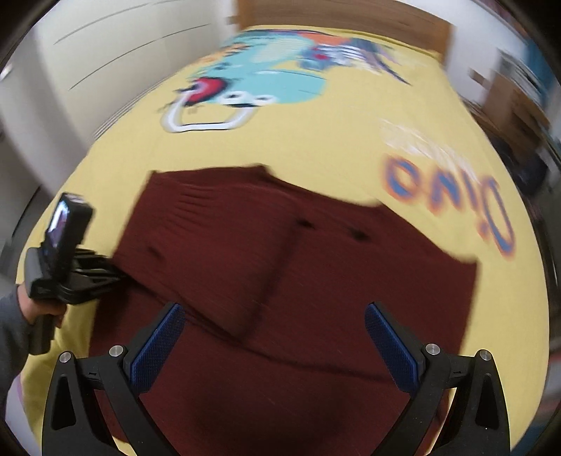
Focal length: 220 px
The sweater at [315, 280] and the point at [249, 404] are 15.1 centimetres apart.
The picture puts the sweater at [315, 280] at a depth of 22.9 centimetres.
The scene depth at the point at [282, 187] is 28.5 centimetres.
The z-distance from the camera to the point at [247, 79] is 53.5 centimetres.
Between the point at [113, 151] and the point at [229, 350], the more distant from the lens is the point at [113, 151].
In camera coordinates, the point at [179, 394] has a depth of 17.5 centimetres.
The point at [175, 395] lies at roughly 17.4 centimetres from the camera.
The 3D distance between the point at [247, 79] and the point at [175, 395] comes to 76.3 centimetres.
